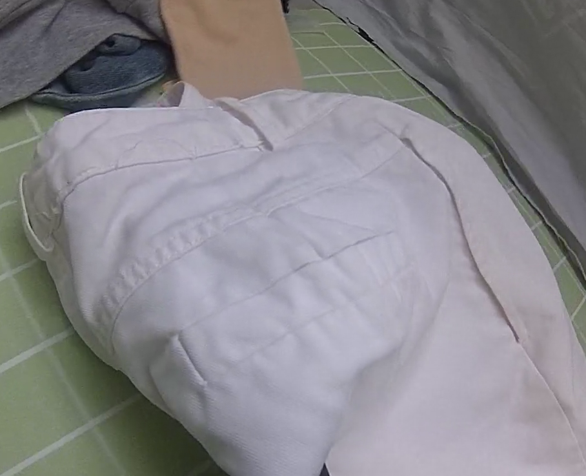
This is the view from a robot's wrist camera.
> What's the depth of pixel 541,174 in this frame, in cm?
I'd estimate 38.7 centimetres.
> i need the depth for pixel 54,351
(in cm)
That's 17.0 centimetres.
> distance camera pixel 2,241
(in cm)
That's 18.8 centimetres.
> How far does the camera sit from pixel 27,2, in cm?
Roughly 23.0 centimetres from the viewpoint.
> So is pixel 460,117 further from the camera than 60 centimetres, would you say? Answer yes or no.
no
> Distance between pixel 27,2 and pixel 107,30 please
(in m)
0.054 metres or so.
